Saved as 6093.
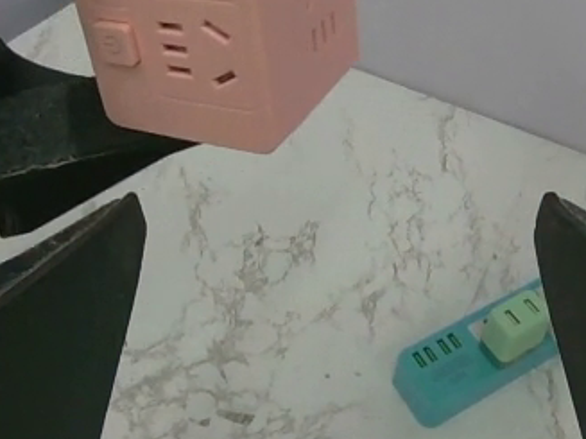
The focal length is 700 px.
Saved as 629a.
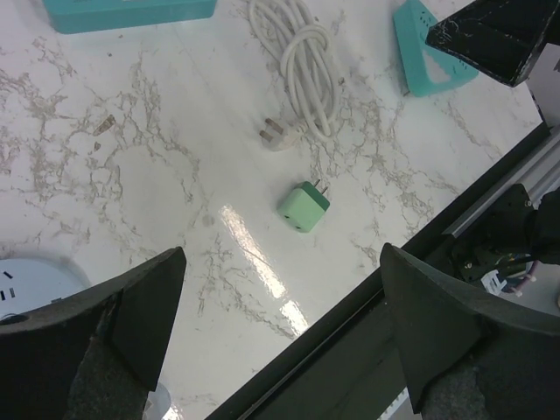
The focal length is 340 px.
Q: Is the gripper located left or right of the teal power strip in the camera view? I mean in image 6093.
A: Left.
